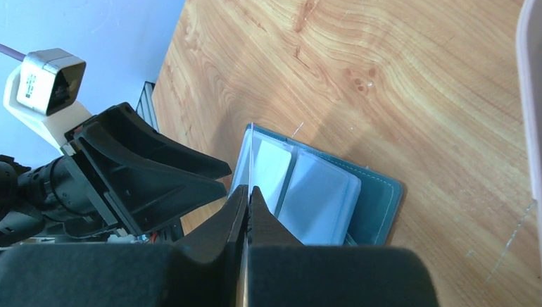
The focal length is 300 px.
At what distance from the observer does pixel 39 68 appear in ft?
0.69

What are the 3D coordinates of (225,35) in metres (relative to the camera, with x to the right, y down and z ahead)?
(-0.054, -0.139, 0.354)

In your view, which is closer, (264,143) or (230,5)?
(264,143)

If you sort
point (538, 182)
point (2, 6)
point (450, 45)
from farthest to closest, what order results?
1. point (2, 6)
2. point (450, 45)
3. point (538, 182)

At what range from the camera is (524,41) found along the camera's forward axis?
9.1 cm

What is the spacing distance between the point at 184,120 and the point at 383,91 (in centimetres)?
30.7

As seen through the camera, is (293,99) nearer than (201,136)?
Yes

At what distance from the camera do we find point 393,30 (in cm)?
17.7

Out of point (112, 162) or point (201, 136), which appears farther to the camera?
point (201, 136)

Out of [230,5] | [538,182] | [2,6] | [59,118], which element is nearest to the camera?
[538,182]

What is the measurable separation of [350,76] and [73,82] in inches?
8.58

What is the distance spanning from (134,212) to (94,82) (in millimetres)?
453

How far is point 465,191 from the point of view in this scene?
0.14 meters

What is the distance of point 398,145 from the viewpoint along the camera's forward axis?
0.542ft

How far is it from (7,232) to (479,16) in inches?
15.00

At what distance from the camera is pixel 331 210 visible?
17.3 centimetres

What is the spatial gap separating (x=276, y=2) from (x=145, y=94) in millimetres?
432

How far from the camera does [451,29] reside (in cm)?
15.1

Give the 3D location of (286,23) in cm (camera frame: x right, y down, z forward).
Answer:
(1.3, -11.2, 26.2)

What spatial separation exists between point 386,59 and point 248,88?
14.8cm

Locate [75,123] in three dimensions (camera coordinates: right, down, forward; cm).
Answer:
(-16.5, -2.5, 24.8)

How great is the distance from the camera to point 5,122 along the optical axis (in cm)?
56.4

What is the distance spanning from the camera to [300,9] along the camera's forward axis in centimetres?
24.9
